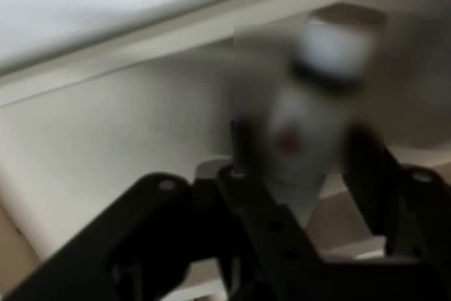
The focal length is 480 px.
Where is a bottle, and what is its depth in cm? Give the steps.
Position in the image: (313, 108)
Edge pixels: (278, 92), (349, 122)
Span in the image = sqrt((349 - 278)^2 + (122 - 92)^2) = 77 px
Physical span ≈ 2.2 cm
Depth = focal length * physical span / span in the image = 480 * 2.2 / 77 = 13.7 cm
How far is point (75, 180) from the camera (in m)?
0.177
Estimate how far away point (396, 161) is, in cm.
13.7
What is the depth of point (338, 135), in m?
0.139
